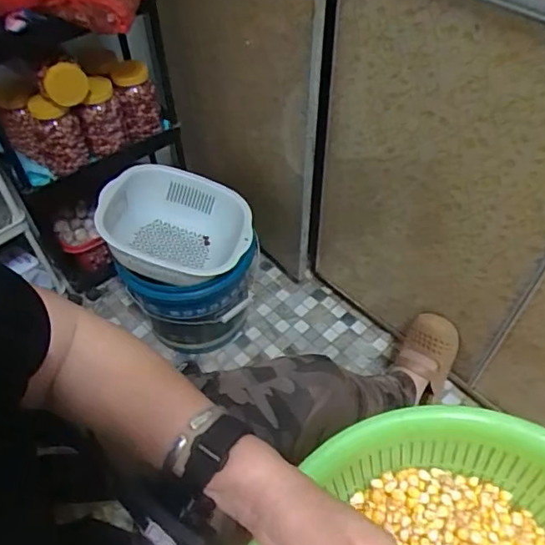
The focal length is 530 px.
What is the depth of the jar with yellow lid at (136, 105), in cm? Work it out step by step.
Edge pixels: (125, 60), (149, 137)
Actual span ≈ 16.3 cm
Apparent span = √((149 - 125)² + (137 - 60)²) = 81 px
Distance from the camera = focal length × actual span / apparent span = 530 × 16.3 / 81 = 106.7 cm
